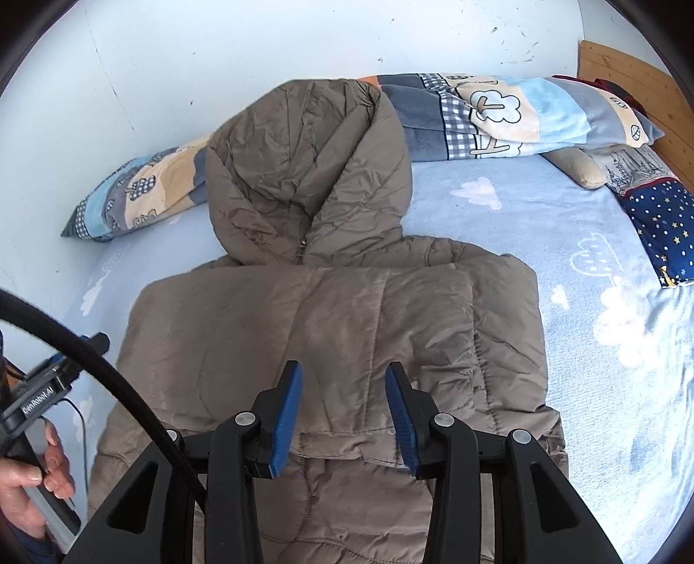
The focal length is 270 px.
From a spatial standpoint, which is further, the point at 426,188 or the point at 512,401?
the point at 426,188

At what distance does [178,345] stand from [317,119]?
1.021 ft

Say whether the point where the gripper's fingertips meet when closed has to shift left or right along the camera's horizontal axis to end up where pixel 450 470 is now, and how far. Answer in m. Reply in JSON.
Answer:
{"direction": "right", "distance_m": 0.024}

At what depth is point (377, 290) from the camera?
0.709ft

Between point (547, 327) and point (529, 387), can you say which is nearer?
point (529, 387)

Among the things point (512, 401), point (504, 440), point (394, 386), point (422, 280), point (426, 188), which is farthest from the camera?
point (426, 188)

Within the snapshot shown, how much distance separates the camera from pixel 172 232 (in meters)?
0.559

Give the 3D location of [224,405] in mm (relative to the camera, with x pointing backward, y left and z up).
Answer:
(-185, 92, -83)

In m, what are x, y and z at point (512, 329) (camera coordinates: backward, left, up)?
(-0.184, -0.138, -0.024)

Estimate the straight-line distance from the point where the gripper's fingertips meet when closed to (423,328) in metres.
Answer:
0.077

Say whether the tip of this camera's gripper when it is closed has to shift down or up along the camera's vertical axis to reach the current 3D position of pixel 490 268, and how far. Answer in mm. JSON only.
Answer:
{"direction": "up", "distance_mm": 65}

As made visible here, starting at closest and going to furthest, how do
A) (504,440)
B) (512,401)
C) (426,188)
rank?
(504,440) < (512,401) < (426,188)

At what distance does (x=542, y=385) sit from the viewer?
0.523 feet

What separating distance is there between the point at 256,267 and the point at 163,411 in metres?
0.182

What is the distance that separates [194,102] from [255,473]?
1.211 m

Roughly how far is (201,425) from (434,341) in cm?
21.0

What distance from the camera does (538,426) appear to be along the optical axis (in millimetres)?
140

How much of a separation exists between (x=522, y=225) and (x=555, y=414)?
0.291 metres

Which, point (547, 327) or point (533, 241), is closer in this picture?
point (547, 327)

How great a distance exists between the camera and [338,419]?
169 millimetres

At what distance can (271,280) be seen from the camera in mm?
252

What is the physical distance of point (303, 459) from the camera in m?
0.180

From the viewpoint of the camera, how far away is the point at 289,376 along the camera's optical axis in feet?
0.340

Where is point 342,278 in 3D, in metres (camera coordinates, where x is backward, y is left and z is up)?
(-0.233, -0.001, 0.018)

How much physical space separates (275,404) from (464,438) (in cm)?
6.2

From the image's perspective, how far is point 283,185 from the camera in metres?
0.343

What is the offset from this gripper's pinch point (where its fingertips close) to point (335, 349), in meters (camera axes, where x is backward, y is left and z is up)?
(-0.070, 0.005, 0.000)
